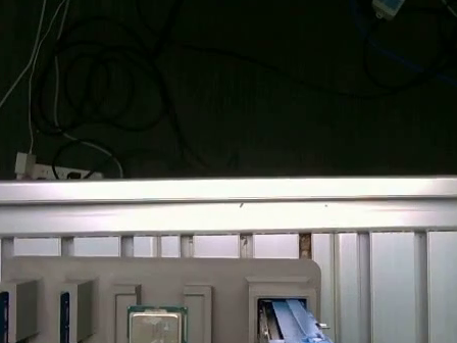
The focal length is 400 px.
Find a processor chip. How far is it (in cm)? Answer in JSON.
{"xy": [156, 327], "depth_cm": 25.0}
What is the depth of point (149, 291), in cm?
25.9
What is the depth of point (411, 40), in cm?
111.0
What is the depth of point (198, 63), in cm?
109.1
